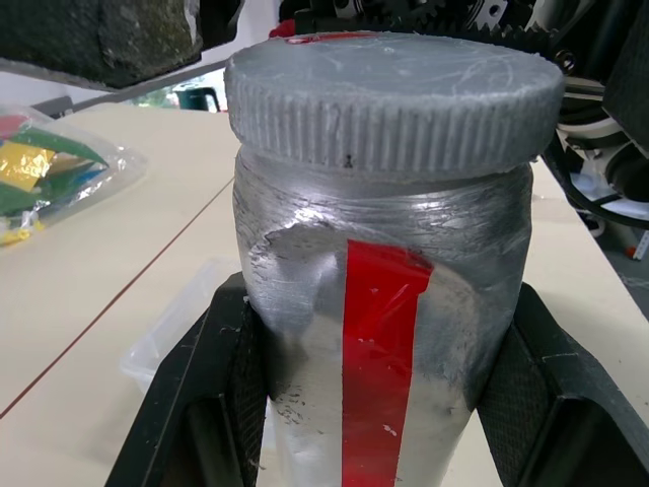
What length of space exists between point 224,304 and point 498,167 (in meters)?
0.051

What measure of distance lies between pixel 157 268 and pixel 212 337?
26.7cm

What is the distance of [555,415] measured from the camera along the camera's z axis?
0.189 feet

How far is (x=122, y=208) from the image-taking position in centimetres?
39.4

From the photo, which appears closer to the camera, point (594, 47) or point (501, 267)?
point (501, 267)

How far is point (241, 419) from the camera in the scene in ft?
0.217

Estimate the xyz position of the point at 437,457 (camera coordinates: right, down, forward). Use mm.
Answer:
(23, 44, 82)

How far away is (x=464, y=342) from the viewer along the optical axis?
0.209 ft

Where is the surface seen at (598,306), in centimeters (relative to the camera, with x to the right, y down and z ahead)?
(19.1, 4.3, 27.5)

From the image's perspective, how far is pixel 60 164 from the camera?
369 mm

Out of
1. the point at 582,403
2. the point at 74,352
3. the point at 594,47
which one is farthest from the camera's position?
the point at 74,352

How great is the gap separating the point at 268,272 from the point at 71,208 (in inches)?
15.51

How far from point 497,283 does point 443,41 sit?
0.047 metres

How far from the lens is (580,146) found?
22.3 centimetres

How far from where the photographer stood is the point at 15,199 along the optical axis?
1.115 ft

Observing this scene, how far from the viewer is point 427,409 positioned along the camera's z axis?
0.230ft

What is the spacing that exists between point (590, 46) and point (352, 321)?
8.4 centimetres

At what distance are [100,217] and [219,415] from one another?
0.378m

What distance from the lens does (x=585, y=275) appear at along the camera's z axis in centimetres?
30.3

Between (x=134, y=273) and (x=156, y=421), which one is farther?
(x=134, y=273)

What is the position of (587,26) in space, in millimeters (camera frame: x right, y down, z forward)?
(61, -50, 91)

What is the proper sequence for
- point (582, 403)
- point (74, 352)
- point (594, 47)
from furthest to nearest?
1. point (74, 352)
2. point (594, 47)
3. point (582, 403)

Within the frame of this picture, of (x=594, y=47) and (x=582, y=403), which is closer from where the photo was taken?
(x=582, y=403)
